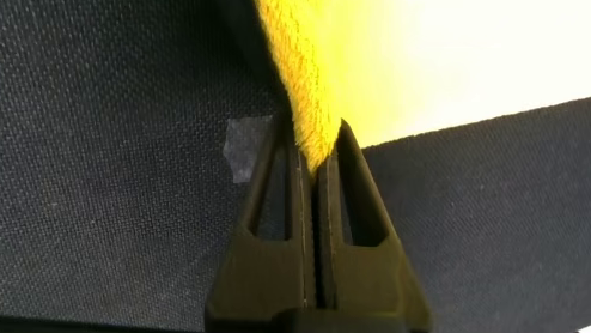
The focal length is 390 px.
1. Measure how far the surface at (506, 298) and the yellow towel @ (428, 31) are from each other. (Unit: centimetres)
18.9 centimetres
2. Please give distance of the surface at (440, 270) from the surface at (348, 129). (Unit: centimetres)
13.4 centimetres
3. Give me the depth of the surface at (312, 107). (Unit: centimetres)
9.8 centimetres
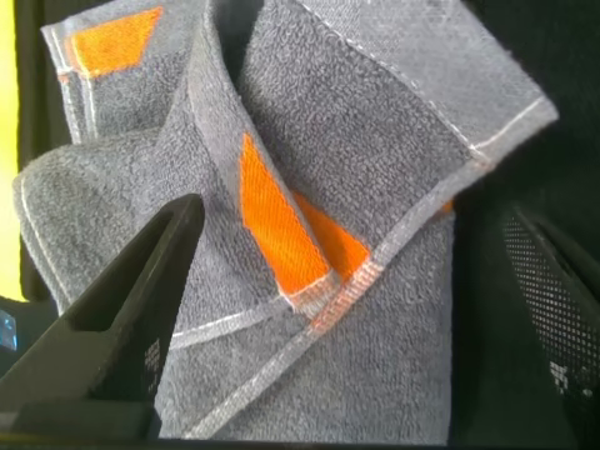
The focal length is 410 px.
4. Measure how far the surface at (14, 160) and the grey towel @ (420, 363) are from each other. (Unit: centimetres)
21.8 centimetres
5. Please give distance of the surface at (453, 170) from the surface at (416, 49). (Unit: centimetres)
3.6 centimetres
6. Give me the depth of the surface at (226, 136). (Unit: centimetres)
12.4 centimetres
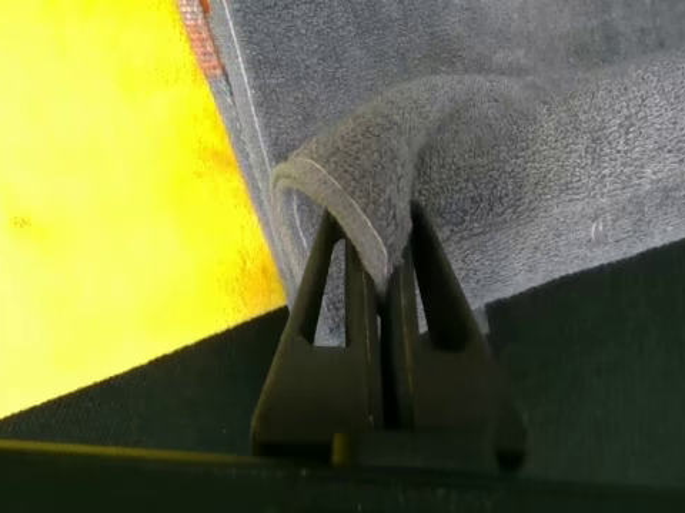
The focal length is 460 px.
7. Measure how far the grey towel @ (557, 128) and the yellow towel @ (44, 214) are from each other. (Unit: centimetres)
16.3 centimetres
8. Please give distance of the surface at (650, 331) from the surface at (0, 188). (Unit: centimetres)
26.9 centimetres
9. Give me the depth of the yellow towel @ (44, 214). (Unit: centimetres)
14.4 centimetres
